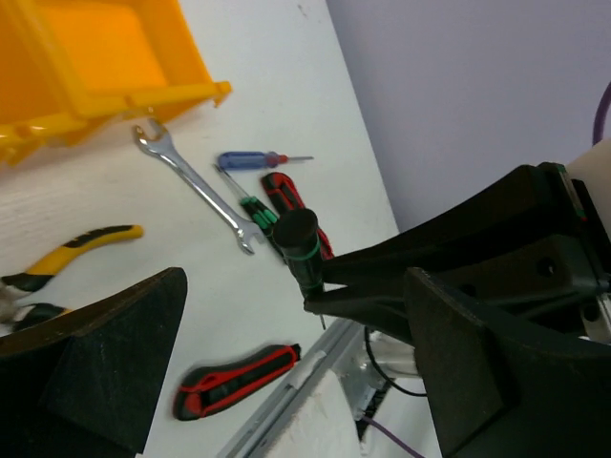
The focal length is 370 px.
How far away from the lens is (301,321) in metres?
0.451

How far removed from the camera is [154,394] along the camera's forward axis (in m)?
0.122

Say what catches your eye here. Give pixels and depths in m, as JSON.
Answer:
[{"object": "tray", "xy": [143, 95], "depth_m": 0.235}]

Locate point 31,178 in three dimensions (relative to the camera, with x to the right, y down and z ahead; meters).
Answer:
(-0.186, -0.037, 0.248)

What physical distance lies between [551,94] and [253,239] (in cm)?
52.8

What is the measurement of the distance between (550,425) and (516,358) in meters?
0.012

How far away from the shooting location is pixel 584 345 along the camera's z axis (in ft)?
0.224

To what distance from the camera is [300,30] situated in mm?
571

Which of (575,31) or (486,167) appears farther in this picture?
(486,167)

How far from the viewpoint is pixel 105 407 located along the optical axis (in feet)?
0.306

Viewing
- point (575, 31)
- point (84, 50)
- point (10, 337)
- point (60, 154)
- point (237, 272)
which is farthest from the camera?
point (575, 31)

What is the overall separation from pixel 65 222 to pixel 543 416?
29.1cm

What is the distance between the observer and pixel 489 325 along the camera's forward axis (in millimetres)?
85

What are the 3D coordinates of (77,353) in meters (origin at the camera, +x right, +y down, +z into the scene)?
(-0.051, 0.027, 0.082)

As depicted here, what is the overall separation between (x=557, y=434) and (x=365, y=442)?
0.515 metres

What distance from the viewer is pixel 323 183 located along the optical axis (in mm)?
546

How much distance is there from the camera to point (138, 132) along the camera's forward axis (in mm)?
315

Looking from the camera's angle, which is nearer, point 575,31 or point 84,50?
point 84,50
